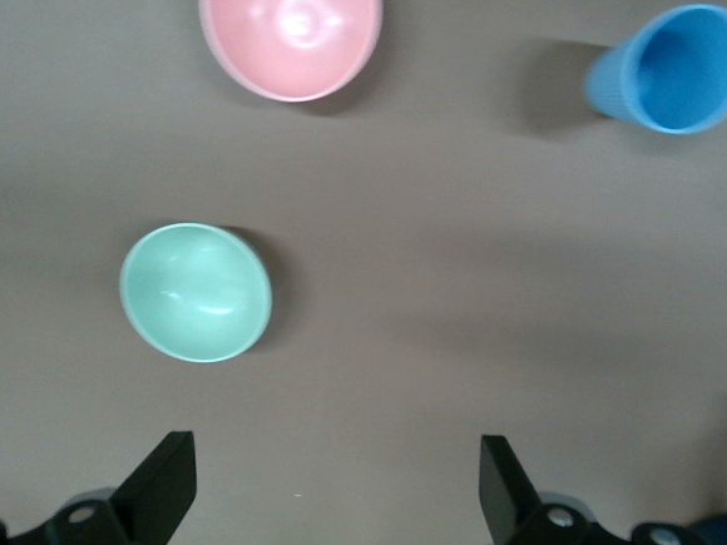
> Quick check: how far is the pale green bowl at <196, 292> from the blue cup at <671, 70>? Give it in centimeters. Reply in plain English.
Straight line: 47.3 cm.
> Say the depth of the blue cup at <671, 70>. Give it in centimeters. Reply in plain English.
38.8 cm, roughly.
> Q: distance between the surface at <53, 459> and the surface at <281, 311>? Give it in centimeters. Reply in plain English.
Roughly 33.5 cm.
> In this picture, how far from the camera is the pale green bowl at <196, 292>? Give it in centimeters. Reply in plain English.
Roughly 49.5 cm from the viewpoint.
> what depth is the surface at <281, 311> at
Give it in centimeters. Reply in plain English.
I'd say 50.4 cm.
> Which is nearest the camera out of the surface at <217, 124> and the surface at <302, 476>? Reply in plain English.
The surface at <217, 124> is nearer.
> If you measured straight from the surface at <217, 124> to the surface at <428, 83> with a ruler, what would you get? Give it in centimeters. Reply in plain English.
About 19.7 cm apart.
